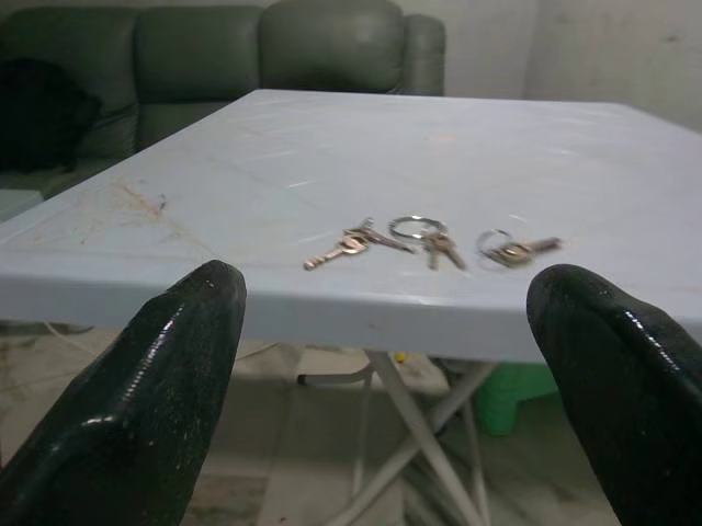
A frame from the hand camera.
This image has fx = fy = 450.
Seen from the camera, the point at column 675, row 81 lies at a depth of 87.2 cm.
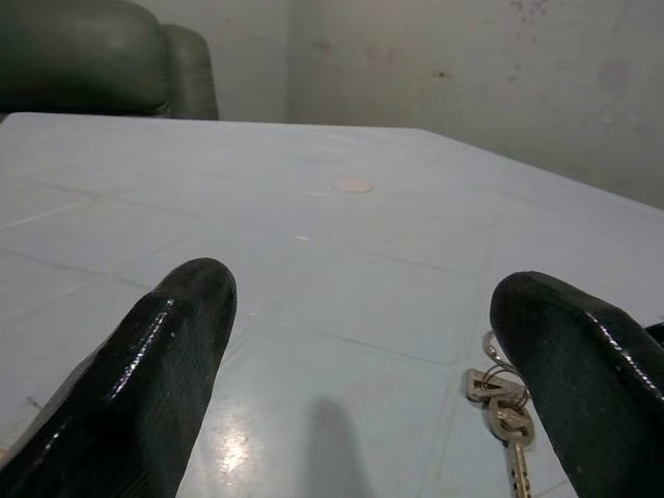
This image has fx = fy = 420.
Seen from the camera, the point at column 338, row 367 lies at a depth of 20.2 cm.
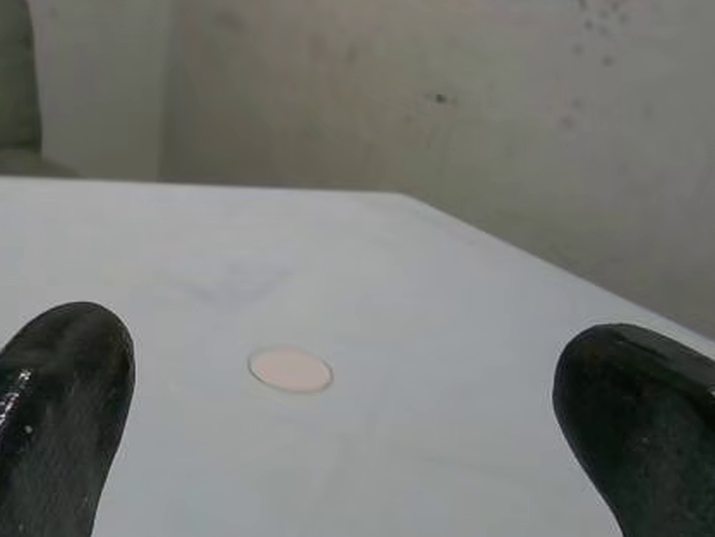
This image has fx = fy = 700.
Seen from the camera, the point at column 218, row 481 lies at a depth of 28.5 cm.
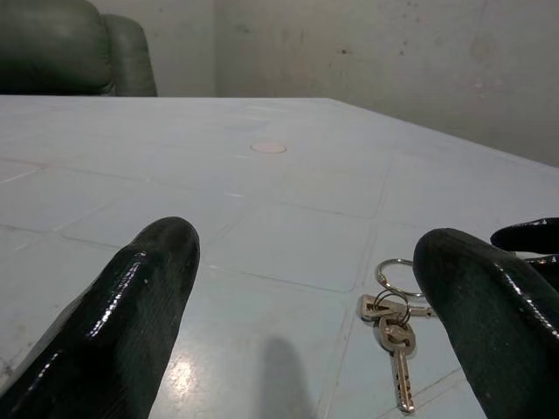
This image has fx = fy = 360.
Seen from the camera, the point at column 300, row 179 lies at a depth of 37.9 cm.
